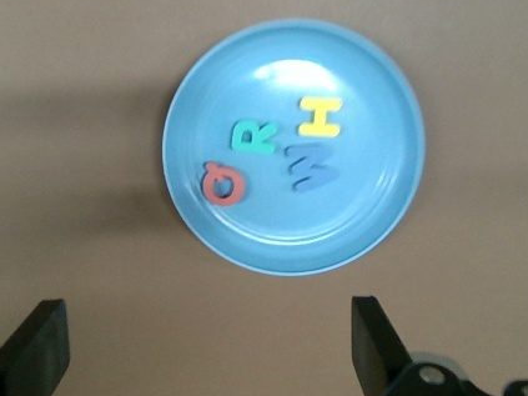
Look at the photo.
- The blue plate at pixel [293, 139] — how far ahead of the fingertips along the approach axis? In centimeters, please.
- 22.5 cm
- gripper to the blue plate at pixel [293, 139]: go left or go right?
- right
